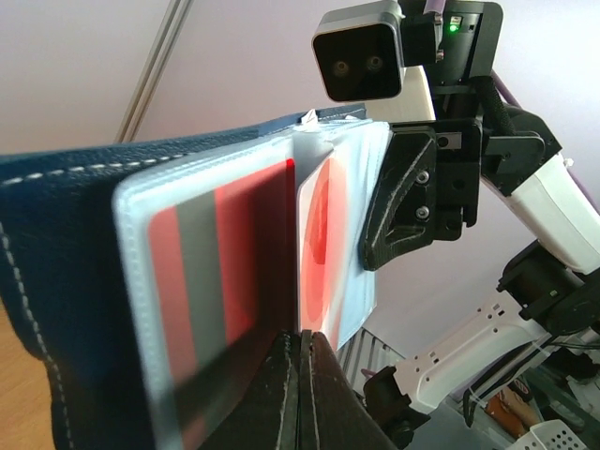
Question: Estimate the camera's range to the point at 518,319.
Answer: 17 in

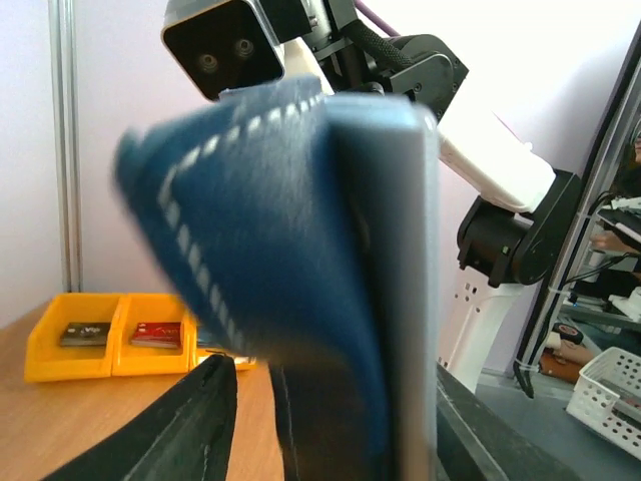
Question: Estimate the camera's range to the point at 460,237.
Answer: 18 in

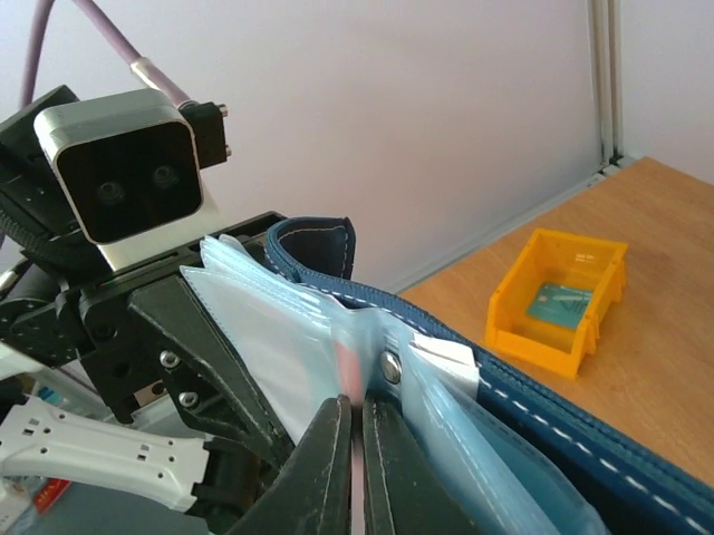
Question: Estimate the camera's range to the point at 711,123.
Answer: 24 in

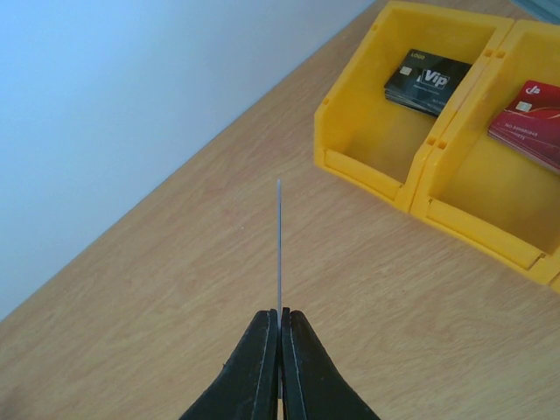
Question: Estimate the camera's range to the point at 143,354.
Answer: 19 in

